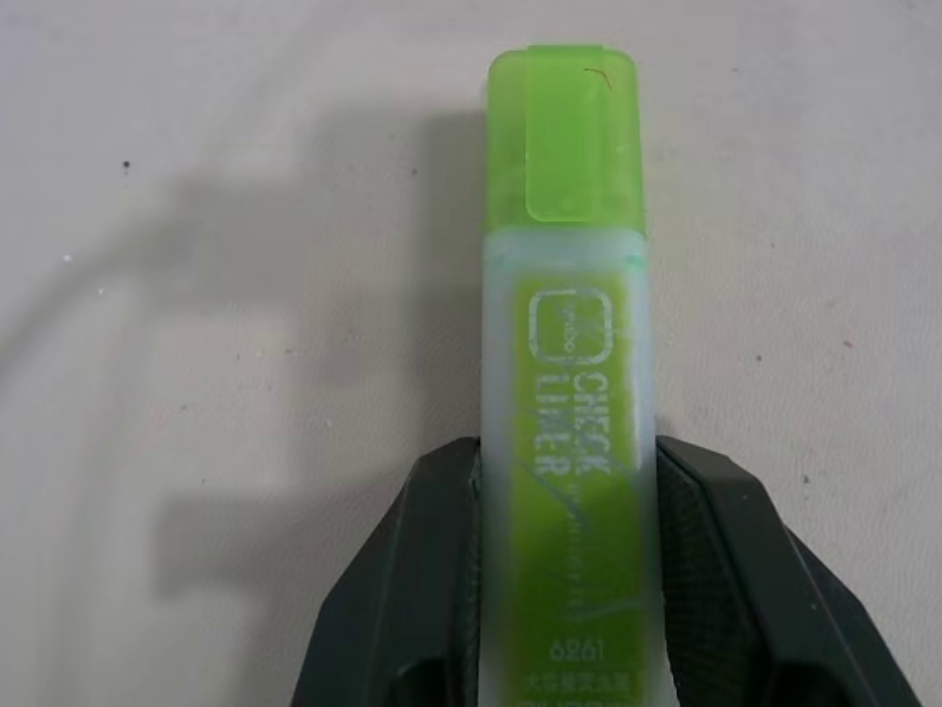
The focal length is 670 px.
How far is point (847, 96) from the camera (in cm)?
12.4
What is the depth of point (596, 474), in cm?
8.6
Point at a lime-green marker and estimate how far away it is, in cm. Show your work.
Position in the image: (573, 420)
Endpoints: (482, 425), (652, 425)
Size in pixels = 652 - 482 = 170 px
Physical size: about 2.3 cm
Depth = focal length * physical size / size in pixels = 670 * 2.3 / 170 = 9.1 cm
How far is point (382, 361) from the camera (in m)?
0.107
